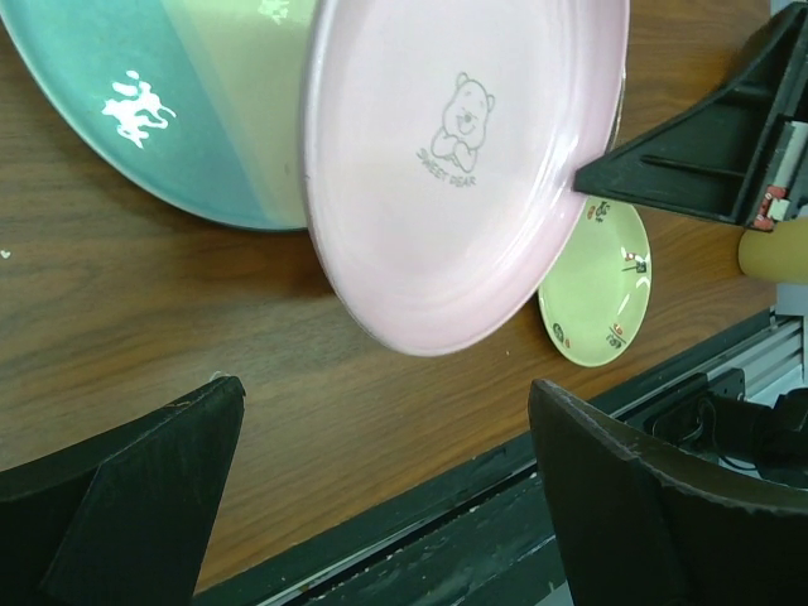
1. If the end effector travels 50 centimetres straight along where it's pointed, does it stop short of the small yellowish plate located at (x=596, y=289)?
No.
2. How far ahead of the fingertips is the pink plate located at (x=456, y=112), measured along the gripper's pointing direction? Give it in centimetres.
11.2 centimetres.
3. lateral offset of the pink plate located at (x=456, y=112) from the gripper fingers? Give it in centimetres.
Right 2.7 centimetres.
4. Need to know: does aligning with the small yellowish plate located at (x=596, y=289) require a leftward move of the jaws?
No.
